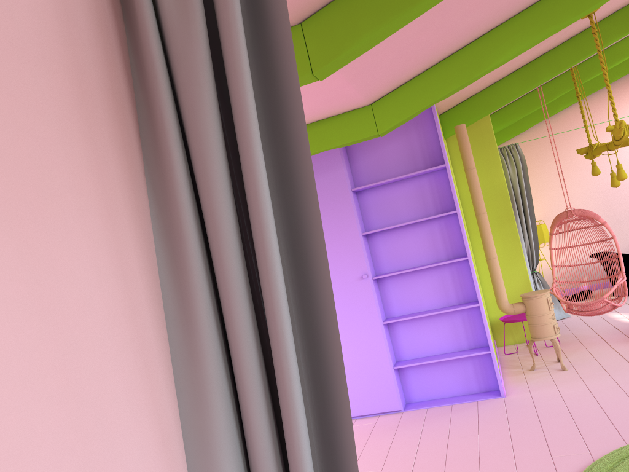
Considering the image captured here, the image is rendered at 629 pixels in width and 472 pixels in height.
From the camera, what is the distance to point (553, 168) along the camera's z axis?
10.1 metres

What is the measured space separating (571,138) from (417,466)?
7.90 meters

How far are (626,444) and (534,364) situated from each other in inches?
86.5

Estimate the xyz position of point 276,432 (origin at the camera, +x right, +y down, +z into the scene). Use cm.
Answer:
(-8, 37, 107)

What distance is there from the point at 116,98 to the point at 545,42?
5727mm

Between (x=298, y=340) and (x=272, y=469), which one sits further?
(x=298, y=340)

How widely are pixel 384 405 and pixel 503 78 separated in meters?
3.95

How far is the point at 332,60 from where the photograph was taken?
276cm

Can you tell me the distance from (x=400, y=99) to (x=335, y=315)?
395 cm

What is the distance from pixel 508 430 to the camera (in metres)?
4.47

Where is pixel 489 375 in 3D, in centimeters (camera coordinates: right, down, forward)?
(179, 135, 555)

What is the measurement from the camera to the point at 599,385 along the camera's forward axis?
5.02 metres

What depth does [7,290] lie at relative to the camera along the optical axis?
75 centimetres

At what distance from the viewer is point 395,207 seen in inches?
226

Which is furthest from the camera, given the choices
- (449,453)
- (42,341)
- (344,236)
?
(344,236)

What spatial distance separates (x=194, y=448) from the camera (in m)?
1.05

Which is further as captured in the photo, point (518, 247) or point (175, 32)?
point (518, 247)

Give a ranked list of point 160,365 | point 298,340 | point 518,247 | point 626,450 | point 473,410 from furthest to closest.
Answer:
point 518,247
point 473,410
point 626,450
point 298,340
point 160,365

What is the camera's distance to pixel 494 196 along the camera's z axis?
7330mm

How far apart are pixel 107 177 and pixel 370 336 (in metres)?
4.82

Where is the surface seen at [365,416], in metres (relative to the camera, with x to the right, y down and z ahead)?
(0.53, 1.82, 5.69)

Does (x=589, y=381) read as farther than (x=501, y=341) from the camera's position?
No

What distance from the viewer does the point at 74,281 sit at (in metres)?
0.87
